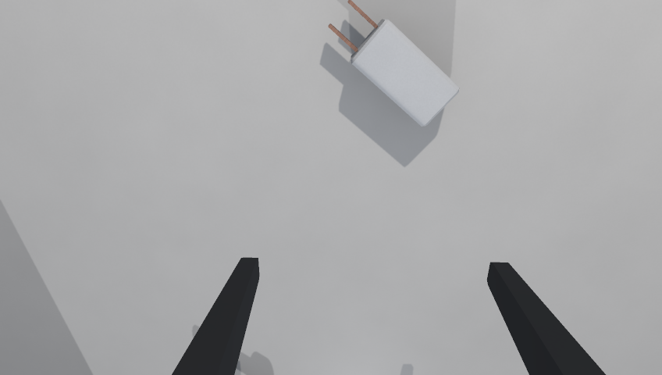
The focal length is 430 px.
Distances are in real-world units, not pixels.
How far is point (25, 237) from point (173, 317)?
0.309 ft

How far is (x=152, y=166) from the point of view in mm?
225

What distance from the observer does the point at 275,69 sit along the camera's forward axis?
20.5 centimetres

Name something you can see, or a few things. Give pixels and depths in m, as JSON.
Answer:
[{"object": "plug", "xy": [401, 70], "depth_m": 0.185}]

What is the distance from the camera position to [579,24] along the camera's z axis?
0.193 meters

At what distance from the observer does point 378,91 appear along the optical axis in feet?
0.680

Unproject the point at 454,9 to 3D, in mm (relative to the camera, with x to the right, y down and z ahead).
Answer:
(55, -79, 192)

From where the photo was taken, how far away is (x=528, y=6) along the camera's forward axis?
19.1cm

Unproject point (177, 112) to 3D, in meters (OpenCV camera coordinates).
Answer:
(-0.076, -0.037, 0.214)

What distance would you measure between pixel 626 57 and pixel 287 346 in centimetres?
23.8

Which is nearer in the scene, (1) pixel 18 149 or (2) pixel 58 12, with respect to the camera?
(2) pixel 58 12

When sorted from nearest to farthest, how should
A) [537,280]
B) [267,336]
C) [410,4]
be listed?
[410,4] < [537,280] < [267,336]

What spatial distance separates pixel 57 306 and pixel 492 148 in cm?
26.8

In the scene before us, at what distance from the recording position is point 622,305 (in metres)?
0.252

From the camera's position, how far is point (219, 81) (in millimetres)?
207

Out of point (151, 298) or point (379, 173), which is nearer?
point (379, 173)

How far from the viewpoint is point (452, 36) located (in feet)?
0.645

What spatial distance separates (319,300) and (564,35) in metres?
0.186
